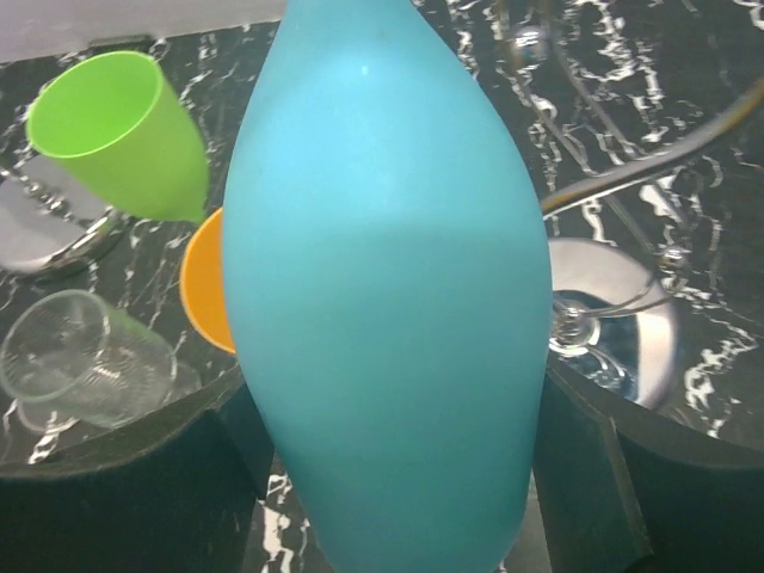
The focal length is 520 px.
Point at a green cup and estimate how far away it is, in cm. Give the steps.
Location: (109, 124)
Opposite edges: (94, 192), (172, 89)
Apparent size = √((172 − 94)² + (192 − 89)²) = 129 px
Actual size ≈ 7.7 cm
Distance from the camera = focal length × actual size / apparent size = 520 × 7.7 / 129 = 31.0 cm
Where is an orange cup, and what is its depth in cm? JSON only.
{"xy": [203, 301], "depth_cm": 22.9}
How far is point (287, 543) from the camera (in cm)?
33.0
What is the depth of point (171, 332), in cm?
41.4
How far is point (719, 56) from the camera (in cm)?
45.5
